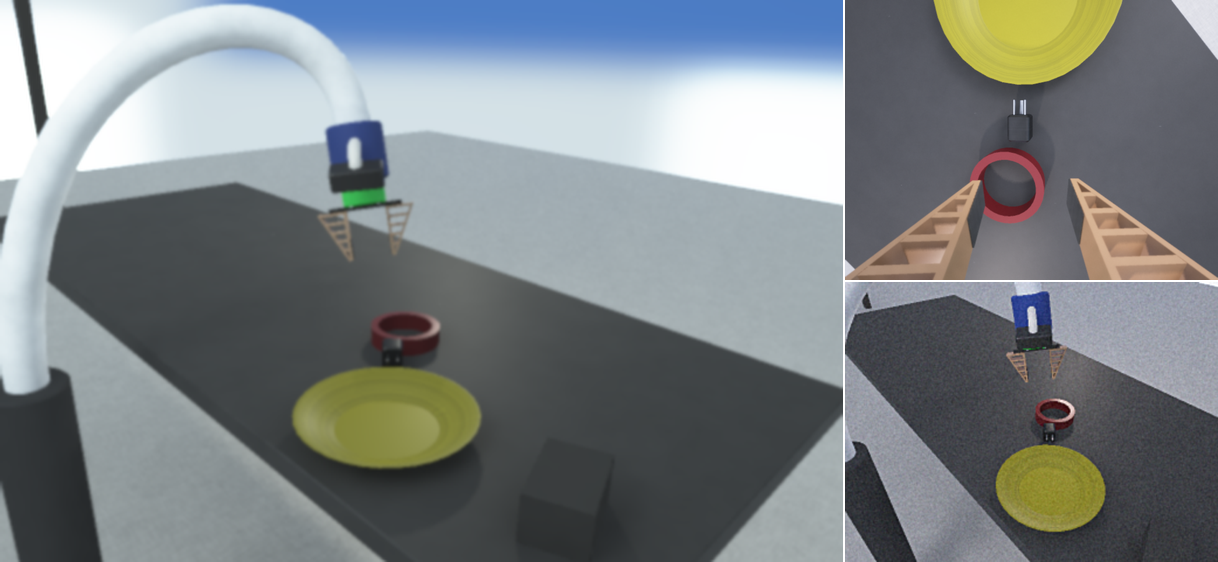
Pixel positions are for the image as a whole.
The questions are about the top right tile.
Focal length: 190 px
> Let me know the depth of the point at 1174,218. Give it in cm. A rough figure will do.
24
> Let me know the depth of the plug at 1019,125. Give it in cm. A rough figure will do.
21
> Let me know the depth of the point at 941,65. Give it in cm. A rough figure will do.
24
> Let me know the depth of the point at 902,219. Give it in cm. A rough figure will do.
29
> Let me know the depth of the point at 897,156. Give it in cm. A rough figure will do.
28
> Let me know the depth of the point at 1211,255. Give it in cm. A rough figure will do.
24
